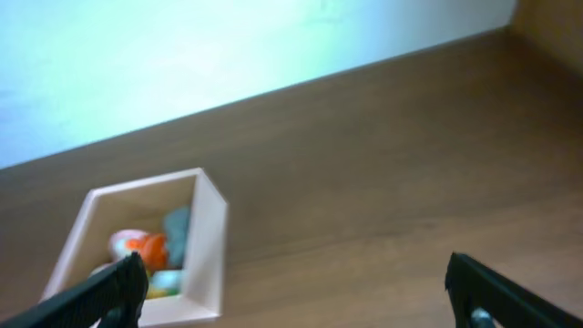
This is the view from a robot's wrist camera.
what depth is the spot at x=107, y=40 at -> ~57.3 cm
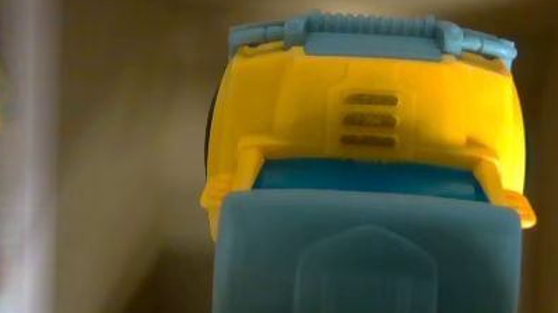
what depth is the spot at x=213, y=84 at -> ~23.6 cm
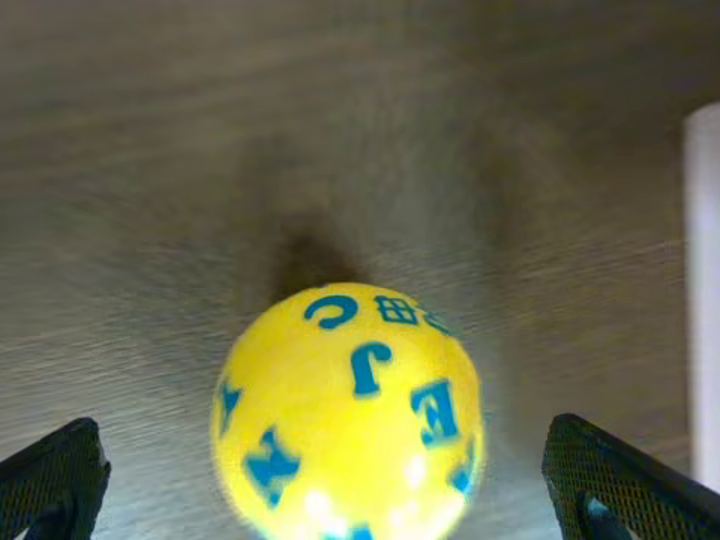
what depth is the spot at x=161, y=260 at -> ~14.3 cm
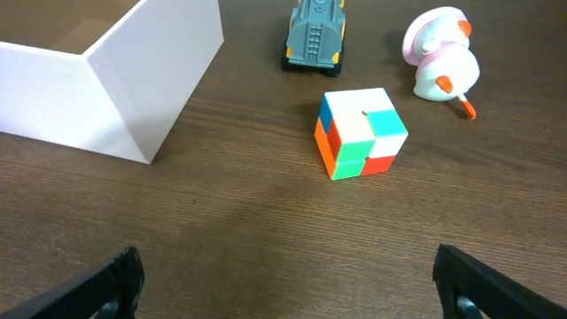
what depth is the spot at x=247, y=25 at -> ~36.9 cm
